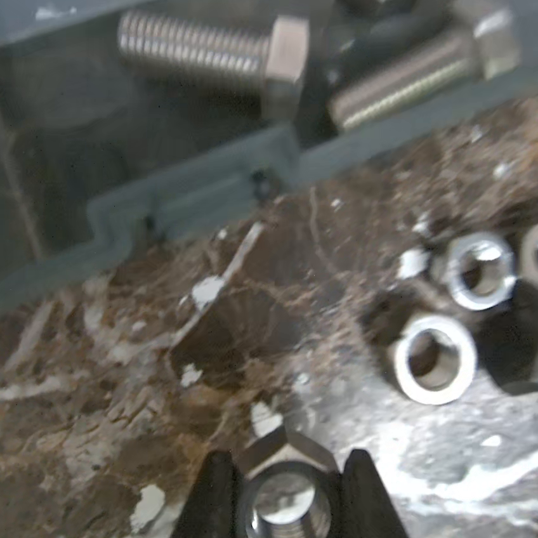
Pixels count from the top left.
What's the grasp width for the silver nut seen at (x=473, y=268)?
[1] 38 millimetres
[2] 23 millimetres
[2]
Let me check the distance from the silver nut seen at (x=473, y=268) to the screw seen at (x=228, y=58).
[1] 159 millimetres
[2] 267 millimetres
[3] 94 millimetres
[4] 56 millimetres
[3]
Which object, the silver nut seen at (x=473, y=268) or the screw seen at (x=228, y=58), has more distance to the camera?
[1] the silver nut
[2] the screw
[1]
